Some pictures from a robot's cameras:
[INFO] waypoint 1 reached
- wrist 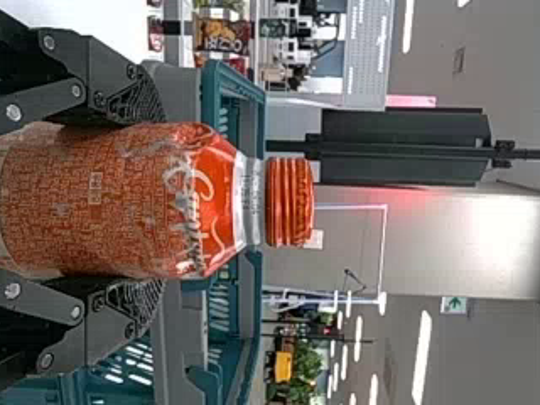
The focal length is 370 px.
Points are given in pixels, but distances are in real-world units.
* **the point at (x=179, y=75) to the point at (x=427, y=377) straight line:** 455 cm
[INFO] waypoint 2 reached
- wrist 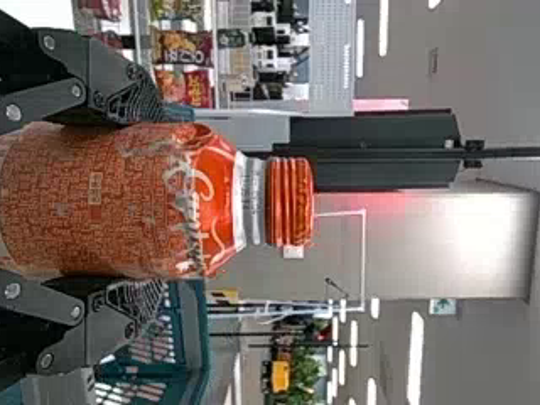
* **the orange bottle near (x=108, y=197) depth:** 13 cm
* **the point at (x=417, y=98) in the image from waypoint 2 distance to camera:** 406 cm
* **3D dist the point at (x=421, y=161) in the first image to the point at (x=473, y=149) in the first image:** 21 cm
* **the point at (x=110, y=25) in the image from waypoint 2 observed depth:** 162 cm
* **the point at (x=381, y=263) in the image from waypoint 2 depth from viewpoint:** 228 cm
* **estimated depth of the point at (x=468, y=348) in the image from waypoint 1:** 312 cm
